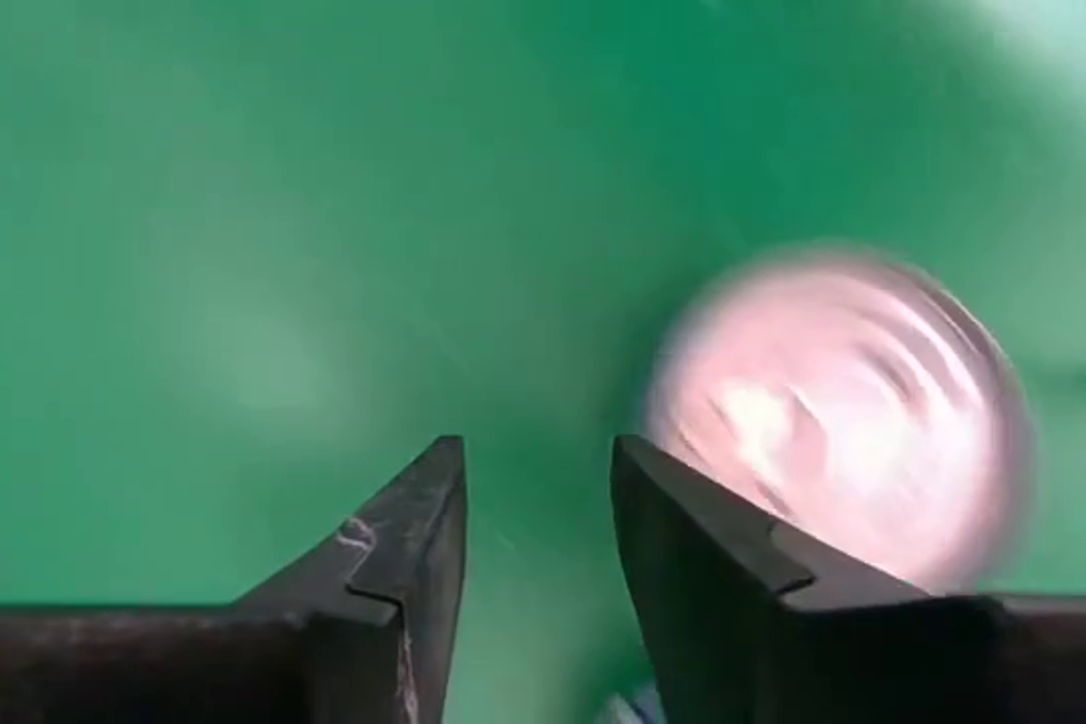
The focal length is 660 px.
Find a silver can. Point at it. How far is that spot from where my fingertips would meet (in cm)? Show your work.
Where the fingertips would meet: at (555, 469), depth ≈ 10.9 cm
Silver can: at (837, 399), depth ≈ 15.1 cm
Forward = object depth − fingertip depth = 15.1 − 10.9 = 4.2 cm
Right of the fingertips ≈ 6.9 cm
Down from the fingertips ≈ -0.9 cm
Total distance = √(forward² + right² + down²) = √(4.2² + 6.9² + (-0.9)²) = 8.1 cm
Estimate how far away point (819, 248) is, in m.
0.187
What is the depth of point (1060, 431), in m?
0.182
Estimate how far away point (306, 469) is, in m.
0.176
